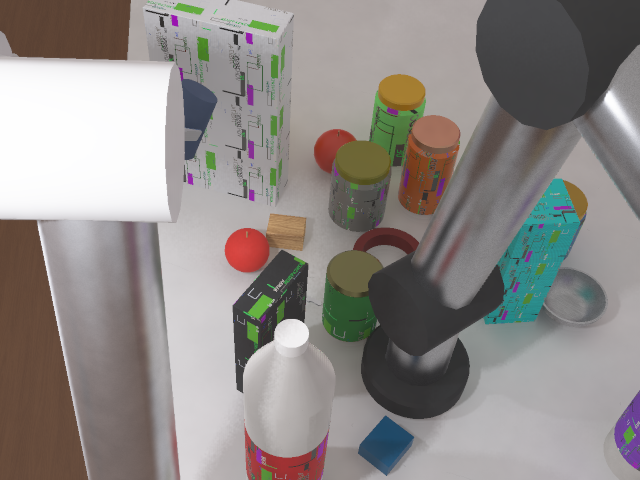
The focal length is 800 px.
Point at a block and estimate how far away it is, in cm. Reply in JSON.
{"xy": [286, 231], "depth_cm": 114.3}
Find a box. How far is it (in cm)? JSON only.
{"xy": [268, 307], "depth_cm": 87.2}
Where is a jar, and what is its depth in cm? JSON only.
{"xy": [396, 114], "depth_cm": 119.5}
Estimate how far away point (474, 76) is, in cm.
144.2
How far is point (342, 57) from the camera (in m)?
1.456
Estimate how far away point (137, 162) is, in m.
0.450
